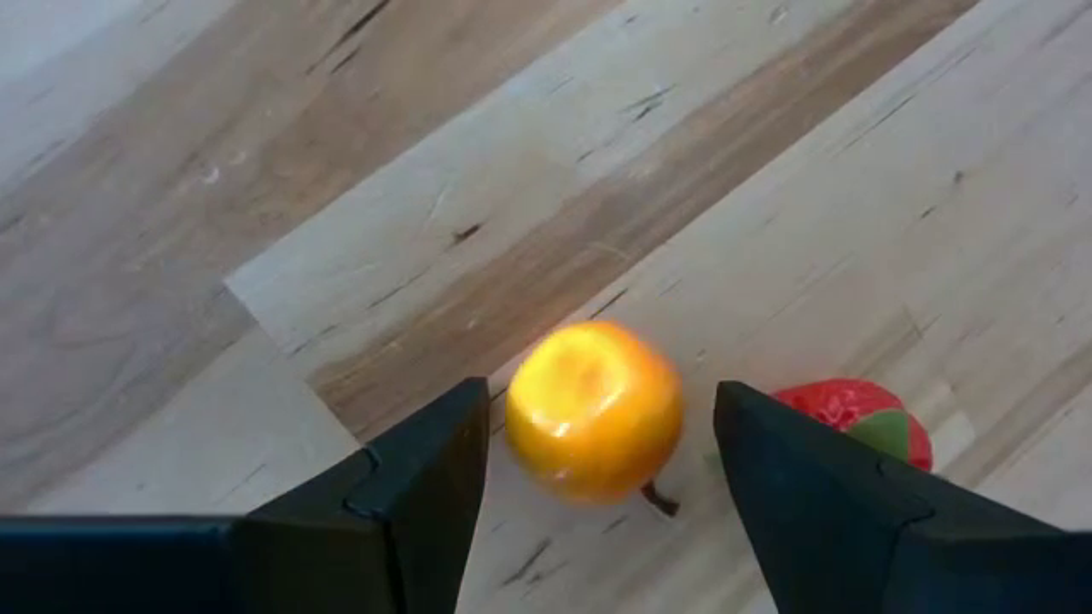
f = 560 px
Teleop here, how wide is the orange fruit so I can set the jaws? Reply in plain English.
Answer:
0.030 meters wide.
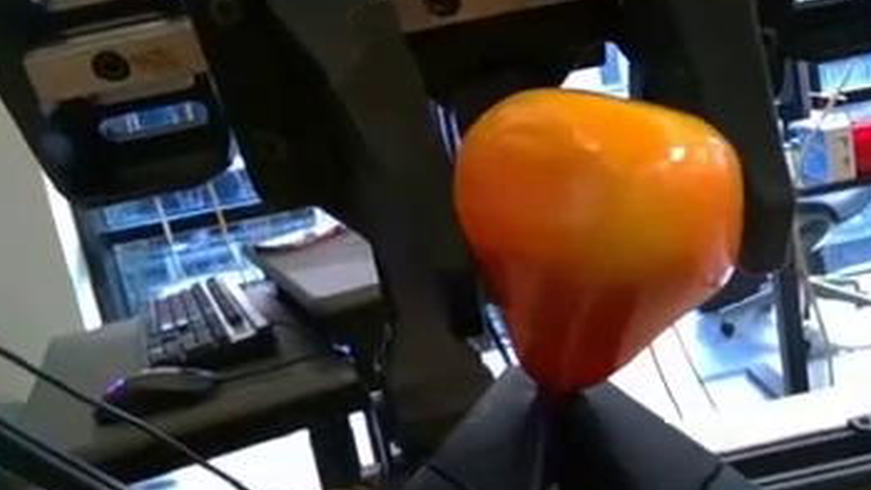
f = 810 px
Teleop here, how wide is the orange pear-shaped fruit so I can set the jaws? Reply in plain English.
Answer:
0.029 meters wide.
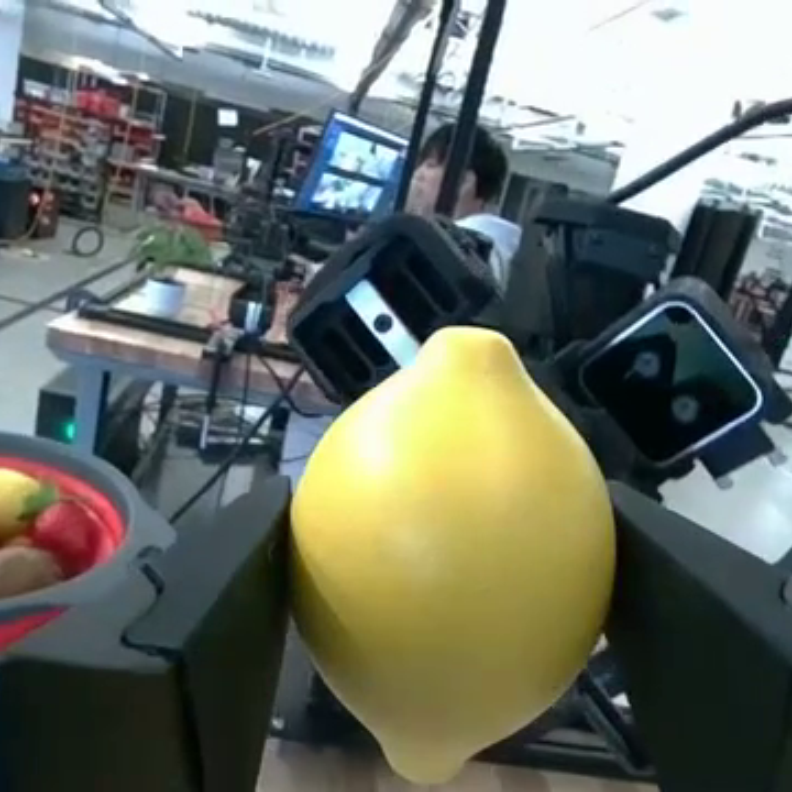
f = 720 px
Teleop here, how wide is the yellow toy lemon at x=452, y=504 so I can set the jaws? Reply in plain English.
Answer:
0.043 meters wide.
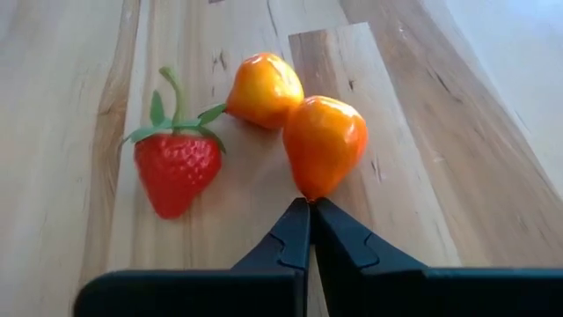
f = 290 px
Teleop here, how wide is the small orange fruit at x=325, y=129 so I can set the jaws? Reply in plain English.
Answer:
0.031 meters wide.
